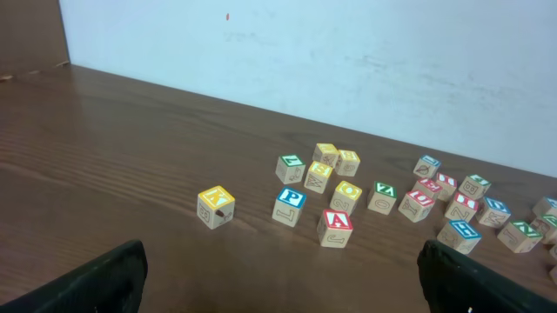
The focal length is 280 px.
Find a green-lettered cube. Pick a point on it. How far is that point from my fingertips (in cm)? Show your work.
Where the fingertips would meet: at (277, 256), depth ≈ 9.5 cm
Green-lettered cube: at (381, 199), depth ≈ 37.8 cm
Ahead = object depth − fingertip depth = 37.8 − 9.5 = 28.3 cm
Right of the fingertips ≈ 13.6 cm
Down from the fingertips ≈ 2.3 cm
Distance = √(ahead² + right² + down²) = √(28.3² + 13.6² + 2.3²) = 31.5 cm
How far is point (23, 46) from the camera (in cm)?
52.8
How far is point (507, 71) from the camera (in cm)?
52.2
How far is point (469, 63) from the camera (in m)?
0.523
